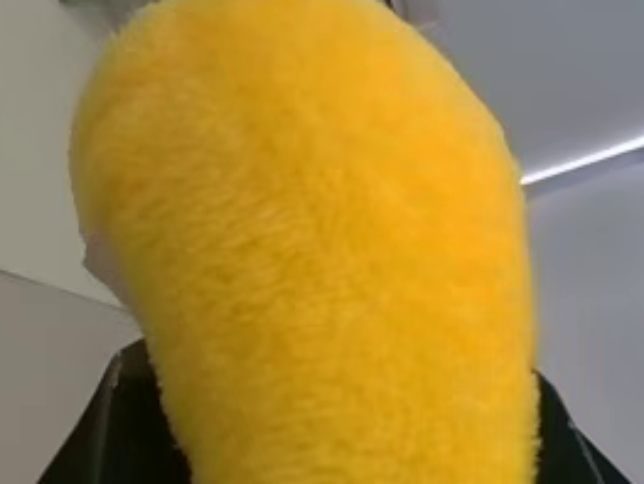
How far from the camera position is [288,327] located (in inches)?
2.46

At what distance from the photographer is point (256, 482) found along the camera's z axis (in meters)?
0.060

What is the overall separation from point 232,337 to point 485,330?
1.7cm

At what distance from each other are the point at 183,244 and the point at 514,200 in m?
0.026

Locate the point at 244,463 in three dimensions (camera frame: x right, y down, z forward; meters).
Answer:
(-0.005, 0.014, 0.061)

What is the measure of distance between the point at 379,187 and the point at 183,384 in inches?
0.74

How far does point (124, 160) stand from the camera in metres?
0.072

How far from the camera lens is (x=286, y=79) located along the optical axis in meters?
0.069

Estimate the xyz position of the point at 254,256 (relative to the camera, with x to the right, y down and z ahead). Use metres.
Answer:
(-0.005, 0.001, 0.064)

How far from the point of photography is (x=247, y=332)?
63mm

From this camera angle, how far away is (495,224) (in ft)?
0.235

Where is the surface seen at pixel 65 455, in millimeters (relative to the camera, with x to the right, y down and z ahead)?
(-19, 16, 70)

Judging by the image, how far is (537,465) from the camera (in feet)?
0.225

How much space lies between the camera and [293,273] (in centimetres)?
6.4

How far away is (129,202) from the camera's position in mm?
70
